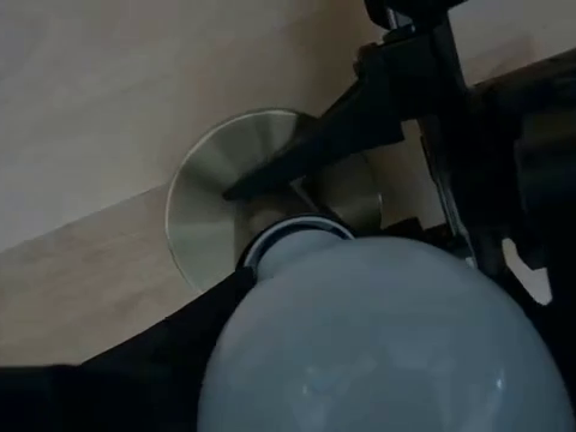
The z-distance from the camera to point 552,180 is 6.8 cm.
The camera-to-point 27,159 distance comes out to 17.1 cm.
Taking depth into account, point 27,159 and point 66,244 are 4.0 cm apart.
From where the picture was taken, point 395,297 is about 6.2 cm away.
